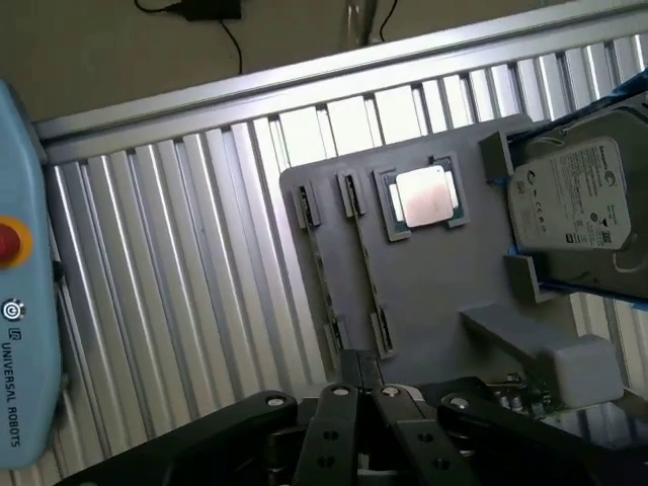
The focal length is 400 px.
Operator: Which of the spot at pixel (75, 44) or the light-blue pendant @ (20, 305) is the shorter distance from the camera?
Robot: the light-blue pendant @ (20, 305)
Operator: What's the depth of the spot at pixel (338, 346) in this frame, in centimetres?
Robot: 31 centimetres
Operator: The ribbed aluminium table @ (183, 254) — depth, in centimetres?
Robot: 33 centimetres
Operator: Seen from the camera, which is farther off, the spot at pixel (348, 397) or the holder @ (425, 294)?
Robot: the holder @ (425, 294)
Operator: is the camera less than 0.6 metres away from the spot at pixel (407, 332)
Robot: yes
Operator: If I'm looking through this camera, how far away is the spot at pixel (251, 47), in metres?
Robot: 1.15 metres
